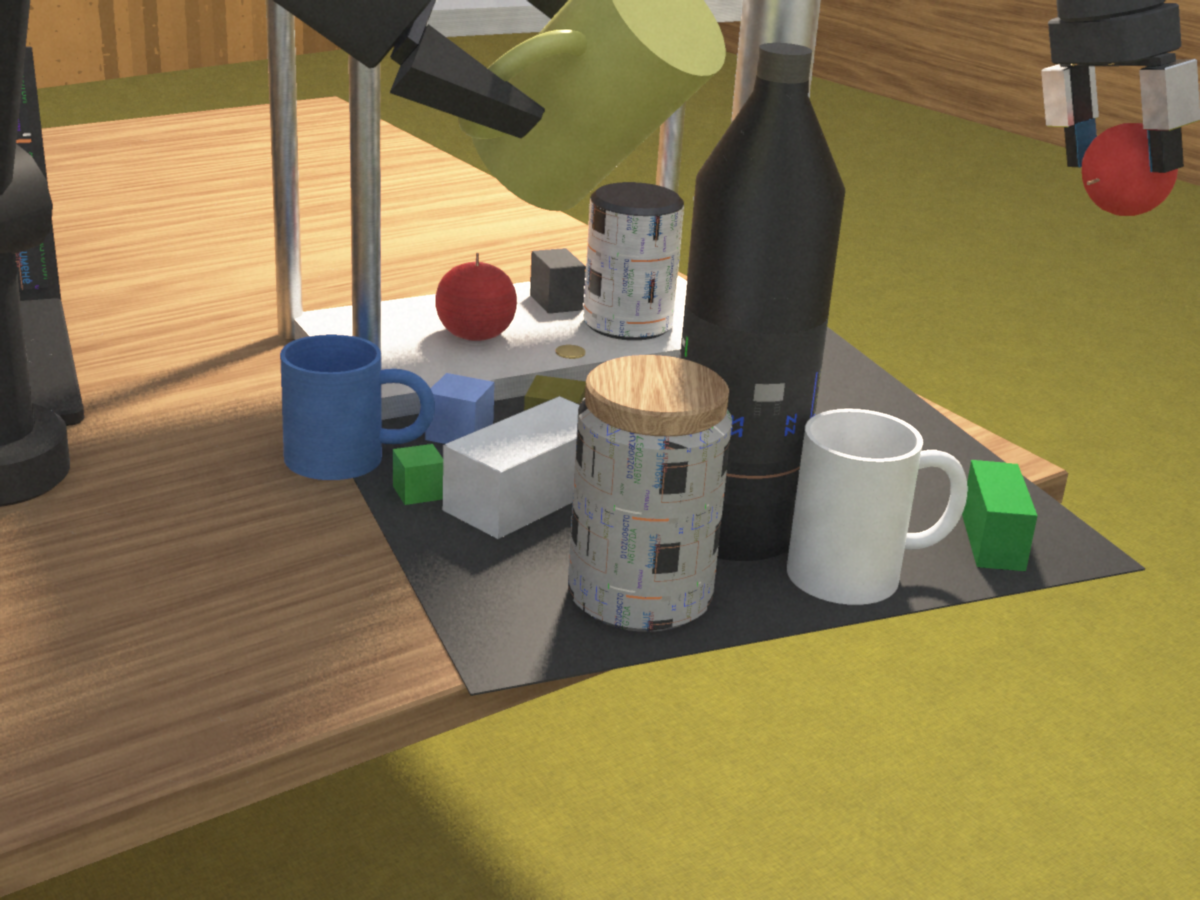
The vector from the surface at 621,504 to the block near 557,280 has a length of 0.45 m.
The distance between the lens and the block near 557,280 is 1.27 m.
From the viewpoint of this photo, the surface at 861,629 is 2.16 m away.
The photo places the jar near 648,491 at a depth of 0.86 m.
